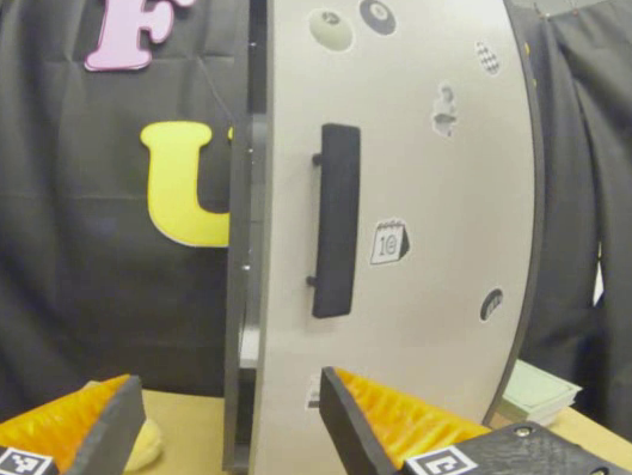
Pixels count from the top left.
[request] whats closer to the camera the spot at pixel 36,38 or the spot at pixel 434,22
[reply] The spot at pixel 434,22.
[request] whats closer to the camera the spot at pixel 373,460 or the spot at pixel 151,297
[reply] The spot at pixel 373,460.
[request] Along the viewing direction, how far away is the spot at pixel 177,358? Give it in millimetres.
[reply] 802 mm.
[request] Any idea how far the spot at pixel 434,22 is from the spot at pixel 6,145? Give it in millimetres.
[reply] 888 mm.
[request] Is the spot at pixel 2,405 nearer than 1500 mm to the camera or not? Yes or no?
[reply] Yes.
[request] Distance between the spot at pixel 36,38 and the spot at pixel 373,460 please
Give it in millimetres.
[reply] 1050 mm.
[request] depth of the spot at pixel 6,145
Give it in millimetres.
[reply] 620 mm.
